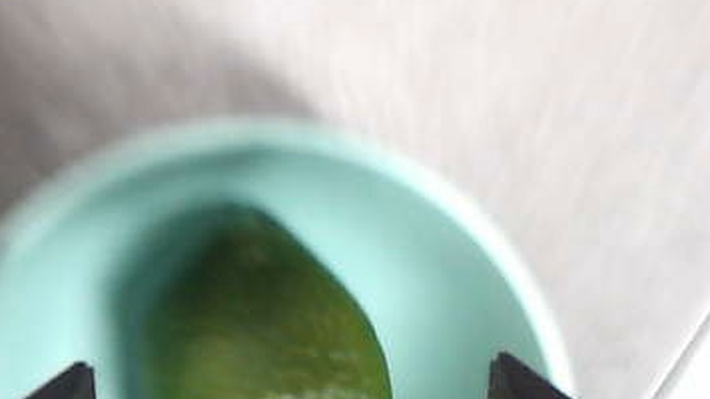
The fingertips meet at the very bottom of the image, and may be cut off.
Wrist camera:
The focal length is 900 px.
The lateral correction needed for the teal bowl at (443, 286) is to the right.
Along where the gripper points, the separation between its tips and the teal bowl is 6.6 cm.
